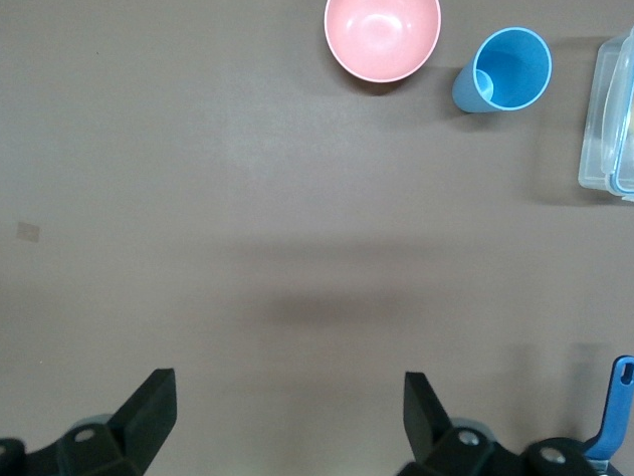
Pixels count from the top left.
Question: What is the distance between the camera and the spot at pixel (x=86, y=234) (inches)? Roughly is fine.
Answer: 21 inches

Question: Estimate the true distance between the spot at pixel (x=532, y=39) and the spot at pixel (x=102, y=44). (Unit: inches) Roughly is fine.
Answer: 20 inches

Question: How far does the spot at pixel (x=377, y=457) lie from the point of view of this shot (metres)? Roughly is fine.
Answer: 0.59 metres

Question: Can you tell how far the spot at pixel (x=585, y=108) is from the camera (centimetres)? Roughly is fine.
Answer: 51 centimetres

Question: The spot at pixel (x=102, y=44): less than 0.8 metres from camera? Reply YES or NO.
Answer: YES

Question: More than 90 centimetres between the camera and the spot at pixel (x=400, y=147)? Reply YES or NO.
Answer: NO

